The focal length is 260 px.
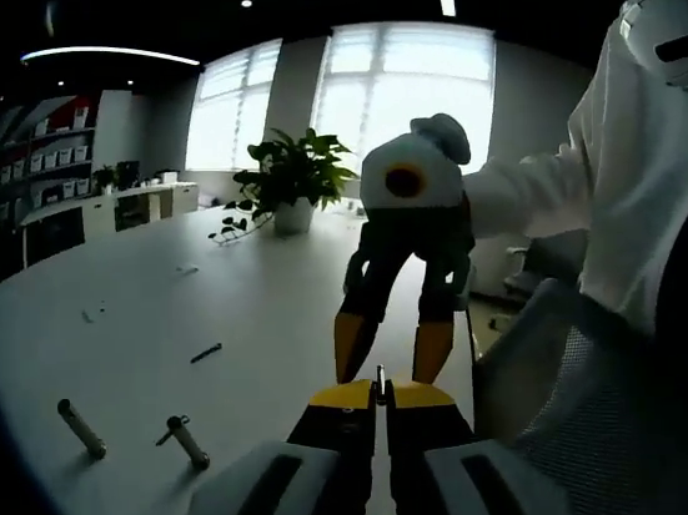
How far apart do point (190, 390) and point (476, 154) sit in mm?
2552

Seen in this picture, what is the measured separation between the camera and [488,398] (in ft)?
0.833

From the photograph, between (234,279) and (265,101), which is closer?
(234,279)

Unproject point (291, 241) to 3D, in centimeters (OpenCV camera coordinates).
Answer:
(-16.2, -5.0, 80.5)

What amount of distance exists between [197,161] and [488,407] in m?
4.336

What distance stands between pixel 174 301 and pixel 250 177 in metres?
0.502

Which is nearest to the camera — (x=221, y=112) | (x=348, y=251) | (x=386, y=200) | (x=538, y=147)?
(x=386, y=200)

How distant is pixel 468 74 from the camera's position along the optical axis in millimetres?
1865

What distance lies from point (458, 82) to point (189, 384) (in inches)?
108.78

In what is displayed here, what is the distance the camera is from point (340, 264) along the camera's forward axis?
65.1cm

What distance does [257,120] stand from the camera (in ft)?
9.516

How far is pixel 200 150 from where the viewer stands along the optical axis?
336.7 centimetres

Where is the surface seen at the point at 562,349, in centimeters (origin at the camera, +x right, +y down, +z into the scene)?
(22.7, 9.8, 19.6)

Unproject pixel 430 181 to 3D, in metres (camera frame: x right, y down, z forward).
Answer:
(0.057, -0.052, 0.166)

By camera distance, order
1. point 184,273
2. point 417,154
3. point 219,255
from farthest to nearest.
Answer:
1. point 219,255
2. point 184,273
3. point 417,154

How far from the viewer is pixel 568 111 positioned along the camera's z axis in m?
1.457

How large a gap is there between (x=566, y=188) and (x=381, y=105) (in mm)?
2517

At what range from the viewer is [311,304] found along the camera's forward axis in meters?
0.454

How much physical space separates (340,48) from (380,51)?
1.528ft

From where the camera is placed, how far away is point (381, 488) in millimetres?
157

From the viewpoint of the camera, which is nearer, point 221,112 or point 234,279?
point 234,279

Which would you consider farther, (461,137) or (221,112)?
(221,112)

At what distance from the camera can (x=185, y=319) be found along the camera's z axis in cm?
35.8
